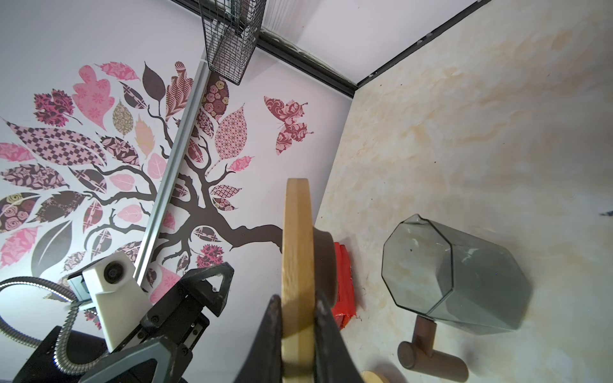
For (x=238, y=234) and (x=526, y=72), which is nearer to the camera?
(x=526, y=72)

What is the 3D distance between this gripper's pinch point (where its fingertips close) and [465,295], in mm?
161

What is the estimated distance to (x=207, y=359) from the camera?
662 mm

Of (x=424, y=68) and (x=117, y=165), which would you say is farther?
(x=117, y=165)

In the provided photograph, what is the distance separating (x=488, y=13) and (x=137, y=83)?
0.765 metres

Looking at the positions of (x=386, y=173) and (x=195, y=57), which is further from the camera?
(x=195, y=57)

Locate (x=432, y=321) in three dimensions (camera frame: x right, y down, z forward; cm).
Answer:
(12.5, 12.0, 19.8)

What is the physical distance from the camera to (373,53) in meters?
0.580

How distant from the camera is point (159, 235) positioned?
0.612 meters

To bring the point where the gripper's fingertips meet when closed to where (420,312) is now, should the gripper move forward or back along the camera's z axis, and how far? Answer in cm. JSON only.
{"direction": "forward", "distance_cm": 9.4}

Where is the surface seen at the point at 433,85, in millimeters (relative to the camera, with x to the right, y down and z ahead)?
(245, -162, 385)

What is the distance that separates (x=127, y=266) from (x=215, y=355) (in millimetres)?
603

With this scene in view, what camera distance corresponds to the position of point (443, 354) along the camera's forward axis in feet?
0.673

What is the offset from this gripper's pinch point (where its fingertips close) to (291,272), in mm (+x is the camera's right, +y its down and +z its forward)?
(-1, -19, -14)

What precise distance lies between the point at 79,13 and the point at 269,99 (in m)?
0.503

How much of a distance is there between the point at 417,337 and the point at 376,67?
24.64 inches

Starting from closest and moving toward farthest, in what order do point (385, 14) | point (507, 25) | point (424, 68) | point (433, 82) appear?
1. point (507, 25)
2. point (433, 82)
3. point (424, 68)
4. point (385, 14)

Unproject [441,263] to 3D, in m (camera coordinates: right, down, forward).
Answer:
(0.122, 0.065, 0.182)

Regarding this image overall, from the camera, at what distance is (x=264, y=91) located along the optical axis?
2.223ft

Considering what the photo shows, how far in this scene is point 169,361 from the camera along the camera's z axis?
0.542 feet

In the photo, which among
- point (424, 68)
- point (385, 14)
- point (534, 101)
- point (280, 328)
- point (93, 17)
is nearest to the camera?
point (280, 328)

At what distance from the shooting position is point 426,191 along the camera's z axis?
1.089 feet

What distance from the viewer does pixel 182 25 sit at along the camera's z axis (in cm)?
60.3

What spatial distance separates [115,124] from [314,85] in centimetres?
58.3

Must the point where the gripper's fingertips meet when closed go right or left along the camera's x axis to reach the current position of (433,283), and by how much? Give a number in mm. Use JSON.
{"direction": "right", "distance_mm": 117}

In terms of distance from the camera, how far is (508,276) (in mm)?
199

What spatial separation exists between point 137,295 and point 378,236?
36.6 cm
